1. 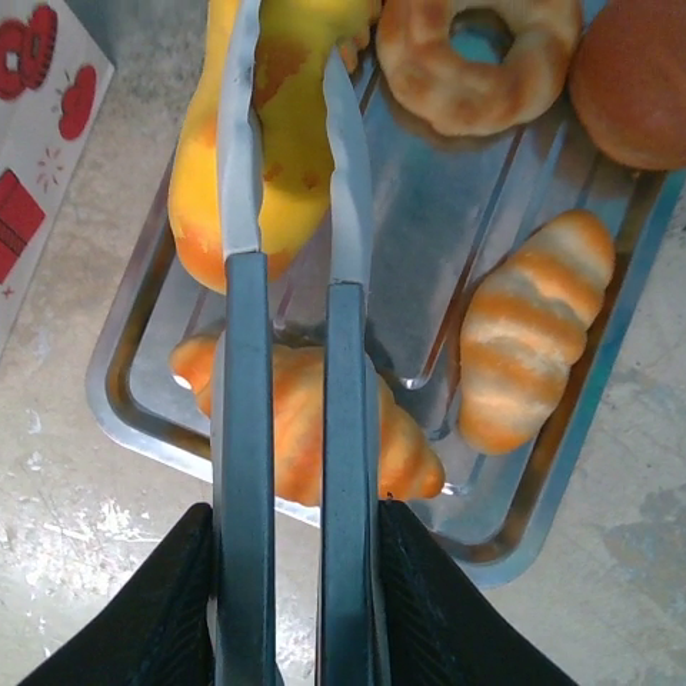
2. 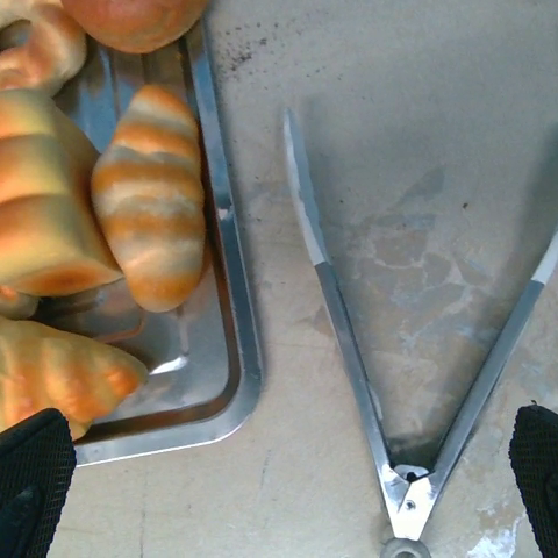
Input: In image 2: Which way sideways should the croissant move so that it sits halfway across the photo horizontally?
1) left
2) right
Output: 2) right
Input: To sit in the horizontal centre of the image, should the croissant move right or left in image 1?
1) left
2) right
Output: 1) left
